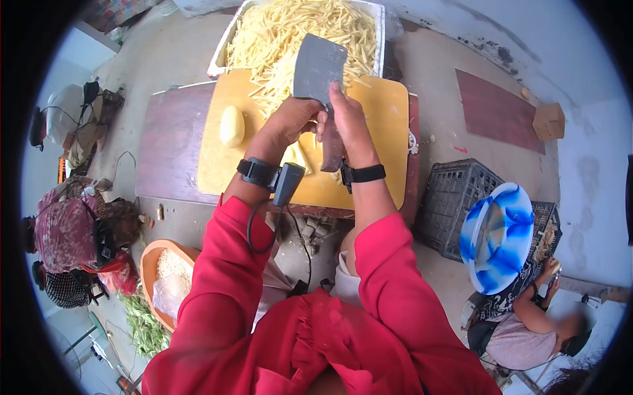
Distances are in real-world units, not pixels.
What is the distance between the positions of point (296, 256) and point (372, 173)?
623 millimetres

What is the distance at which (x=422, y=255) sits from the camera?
2.900ft

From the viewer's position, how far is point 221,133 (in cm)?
45.1

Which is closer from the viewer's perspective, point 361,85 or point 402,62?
point 361,85

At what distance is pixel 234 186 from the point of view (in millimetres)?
273

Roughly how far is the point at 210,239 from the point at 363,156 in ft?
0.844

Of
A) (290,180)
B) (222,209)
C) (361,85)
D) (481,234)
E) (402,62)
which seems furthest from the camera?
(402,62)

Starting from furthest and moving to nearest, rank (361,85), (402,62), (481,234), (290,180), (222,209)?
(402,62), (481,234), (361,85), (290,180), (222,209)

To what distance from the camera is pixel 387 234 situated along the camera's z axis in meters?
0.296

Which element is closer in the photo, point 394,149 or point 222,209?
point 222,209

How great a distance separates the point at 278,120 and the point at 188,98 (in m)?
0.515

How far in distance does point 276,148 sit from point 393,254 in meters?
0.238

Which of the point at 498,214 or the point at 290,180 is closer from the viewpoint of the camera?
the point at 290,180

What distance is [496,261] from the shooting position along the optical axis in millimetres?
588

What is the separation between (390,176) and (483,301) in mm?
895

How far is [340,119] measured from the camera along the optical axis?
0.937 feet

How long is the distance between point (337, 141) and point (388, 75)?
0.739m

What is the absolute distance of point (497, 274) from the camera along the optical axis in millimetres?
530

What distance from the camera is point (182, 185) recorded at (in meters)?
0.500

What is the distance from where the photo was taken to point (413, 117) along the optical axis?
0.544 m

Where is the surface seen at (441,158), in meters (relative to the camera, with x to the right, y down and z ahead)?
(0.499, -0.199, 0.831)

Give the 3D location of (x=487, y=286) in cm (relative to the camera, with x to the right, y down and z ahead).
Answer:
(50.9, 28.0, 48.0)

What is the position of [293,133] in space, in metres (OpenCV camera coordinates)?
(-0.062, -0.106, 0.299)
